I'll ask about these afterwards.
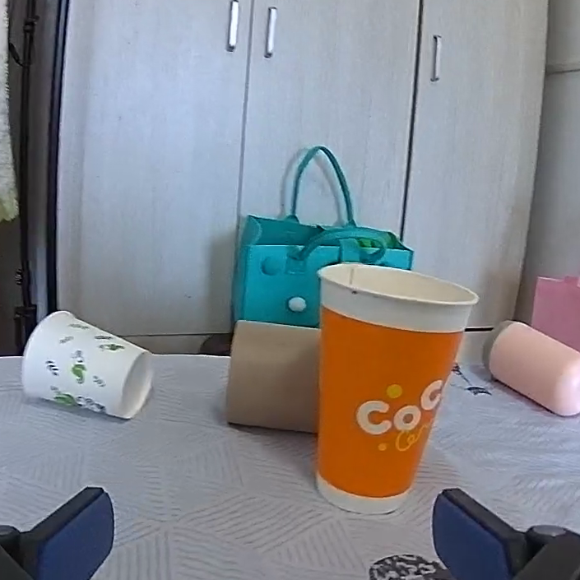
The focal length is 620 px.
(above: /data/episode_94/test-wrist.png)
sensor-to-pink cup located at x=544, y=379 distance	517mm
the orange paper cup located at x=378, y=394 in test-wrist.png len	147mm
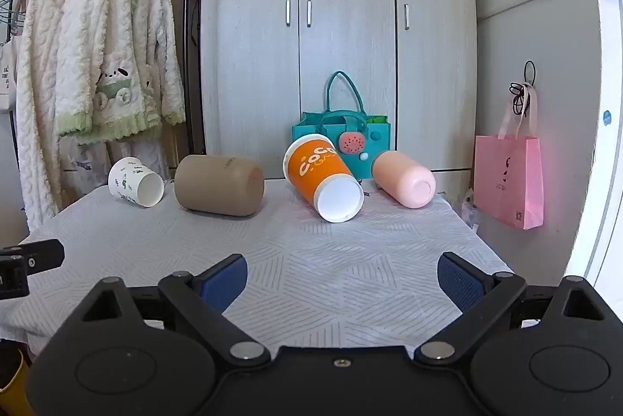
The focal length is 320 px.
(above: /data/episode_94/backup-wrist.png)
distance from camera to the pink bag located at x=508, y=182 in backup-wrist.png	892mm
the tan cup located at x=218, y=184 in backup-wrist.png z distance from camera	370mm
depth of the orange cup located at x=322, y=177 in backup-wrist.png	384mm
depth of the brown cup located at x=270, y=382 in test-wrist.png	419mm
